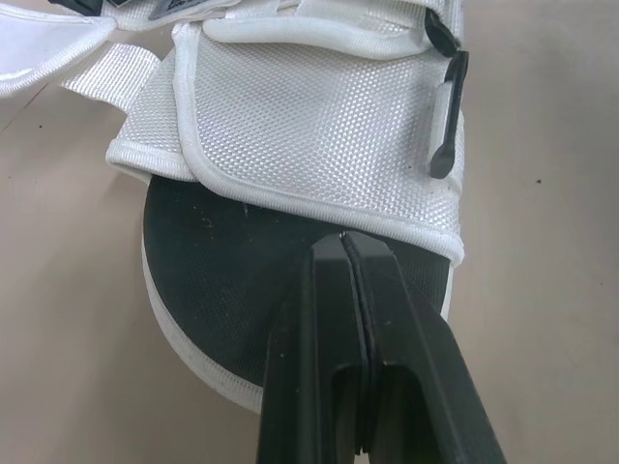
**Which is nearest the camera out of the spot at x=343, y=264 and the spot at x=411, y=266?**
the spot at x=343, y=264

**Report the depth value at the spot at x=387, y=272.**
69 millimeters

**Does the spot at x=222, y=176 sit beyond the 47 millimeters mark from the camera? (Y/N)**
Y

